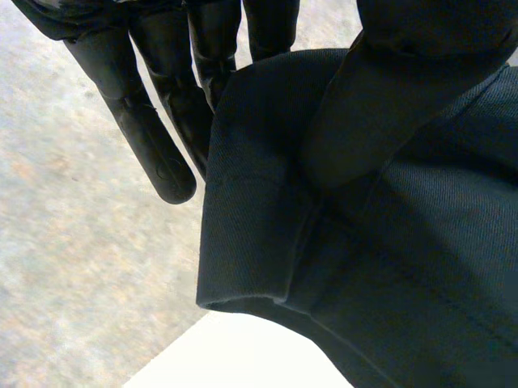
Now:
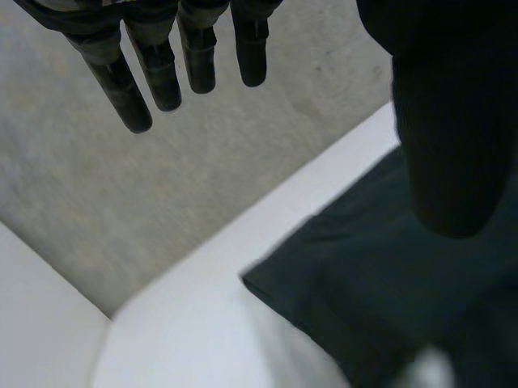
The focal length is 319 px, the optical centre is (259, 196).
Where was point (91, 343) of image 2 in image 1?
out of view
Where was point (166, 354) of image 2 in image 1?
out of view
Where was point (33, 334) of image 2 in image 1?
out of view
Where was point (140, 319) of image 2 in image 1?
out of view
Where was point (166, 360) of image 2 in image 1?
out of view
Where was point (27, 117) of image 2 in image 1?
out of view
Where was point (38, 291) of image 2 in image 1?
out of view
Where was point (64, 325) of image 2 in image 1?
out of view
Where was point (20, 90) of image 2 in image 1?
out of view
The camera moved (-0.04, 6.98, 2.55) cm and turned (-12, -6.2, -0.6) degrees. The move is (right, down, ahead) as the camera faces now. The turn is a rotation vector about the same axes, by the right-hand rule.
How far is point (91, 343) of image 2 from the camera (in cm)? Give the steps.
Same point in image 1: out of view, so can't triangulate
Depth by eye ≈ 56.1 cm
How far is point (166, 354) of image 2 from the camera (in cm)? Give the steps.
Same point in image 1: out of view, so can't triangulate
Depth by eye ≈ 45.4 cm
